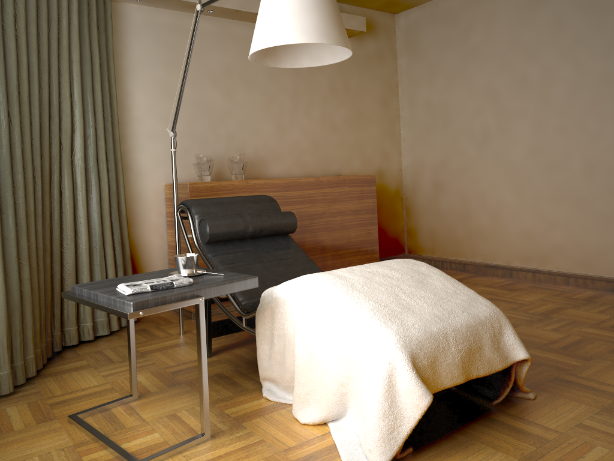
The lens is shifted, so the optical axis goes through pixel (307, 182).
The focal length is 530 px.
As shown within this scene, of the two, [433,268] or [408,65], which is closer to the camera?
[433,268]

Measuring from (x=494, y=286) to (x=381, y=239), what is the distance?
4.19 feet

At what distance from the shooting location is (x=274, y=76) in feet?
14.4

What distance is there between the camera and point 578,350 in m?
2.55

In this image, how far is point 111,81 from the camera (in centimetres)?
340

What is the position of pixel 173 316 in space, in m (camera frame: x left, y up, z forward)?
(0.90, -0.90, 3.59)

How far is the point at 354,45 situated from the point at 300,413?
3701mm

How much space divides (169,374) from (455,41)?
366 centimetres

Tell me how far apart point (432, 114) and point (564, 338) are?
264 centimetres

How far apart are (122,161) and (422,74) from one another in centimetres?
293

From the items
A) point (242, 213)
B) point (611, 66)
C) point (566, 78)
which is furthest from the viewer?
point (566, 78)

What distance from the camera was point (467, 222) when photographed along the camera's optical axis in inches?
184

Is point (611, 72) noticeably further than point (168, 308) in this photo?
Yes

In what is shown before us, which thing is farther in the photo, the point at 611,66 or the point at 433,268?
the point at 611,66

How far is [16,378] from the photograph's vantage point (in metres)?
2.37

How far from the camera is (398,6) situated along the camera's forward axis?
502 cm

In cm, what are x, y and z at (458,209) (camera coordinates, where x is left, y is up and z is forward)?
(-136, -24, 474)

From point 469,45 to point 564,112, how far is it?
105cm

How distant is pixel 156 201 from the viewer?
3.79 m

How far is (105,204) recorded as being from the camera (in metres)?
3.21

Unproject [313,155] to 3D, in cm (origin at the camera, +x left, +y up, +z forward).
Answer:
(-6, 24, 462)

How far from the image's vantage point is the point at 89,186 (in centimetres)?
312

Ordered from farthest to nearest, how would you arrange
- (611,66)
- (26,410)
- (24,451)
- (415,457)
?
(611,66), (26,410), (24,451), (415,457)
